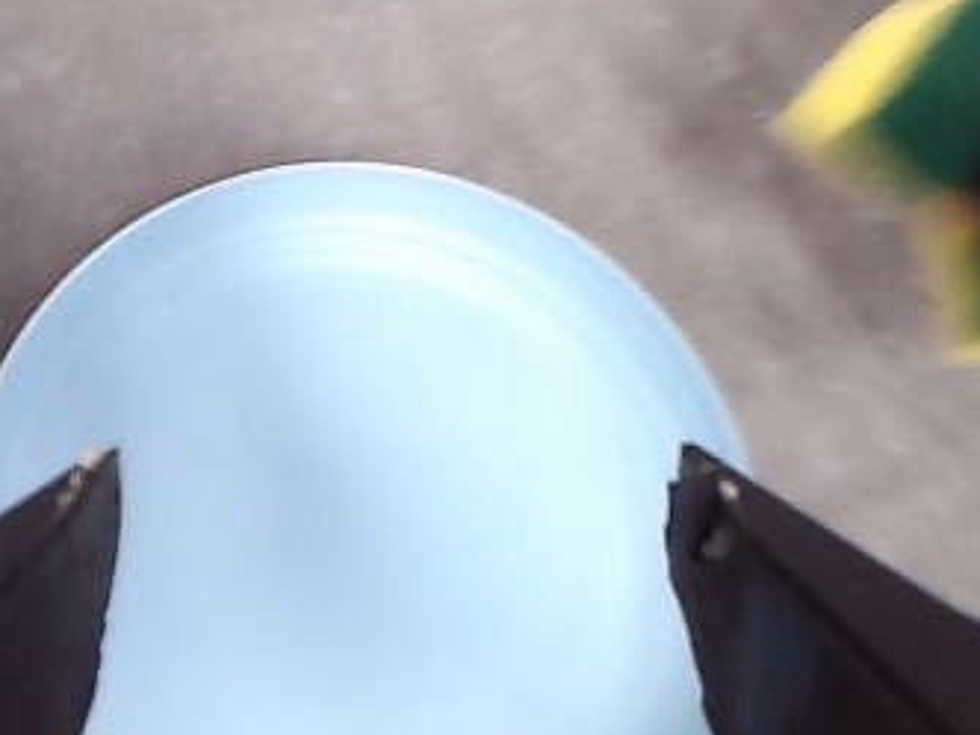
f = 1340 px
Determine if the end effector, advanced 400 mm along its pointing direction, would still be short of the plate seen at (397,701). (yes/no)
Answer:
no
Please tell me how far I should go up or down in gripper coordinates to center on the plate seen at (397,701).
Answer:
down by 155 mm
